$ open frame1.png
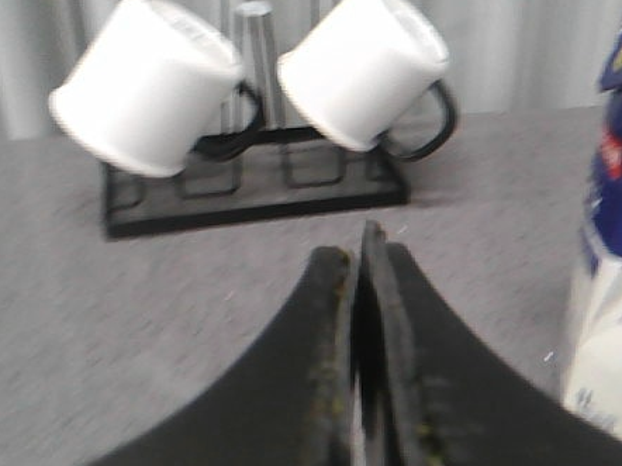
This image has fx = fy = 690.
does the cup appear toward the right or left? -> left
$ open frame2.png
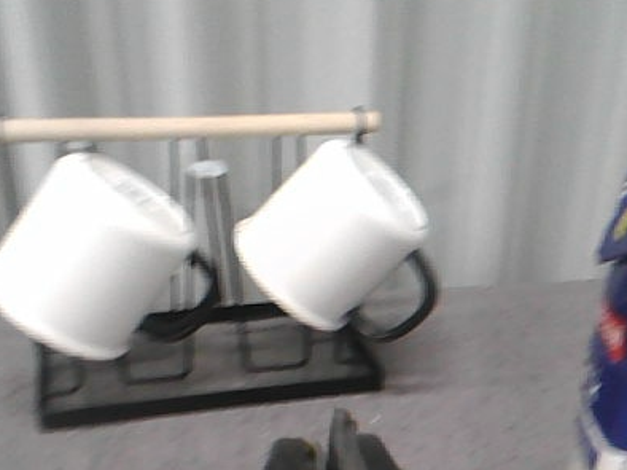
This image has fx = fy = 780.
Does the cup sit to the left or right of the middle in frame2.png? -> left
